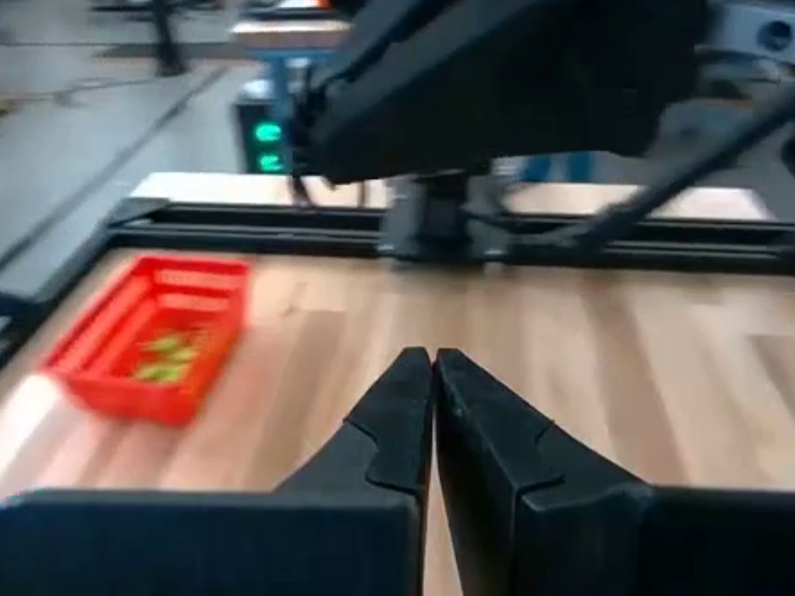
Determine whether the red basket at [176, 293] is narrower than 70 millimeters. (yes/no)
No.
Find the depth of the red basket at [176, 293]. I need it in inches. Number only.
21.2
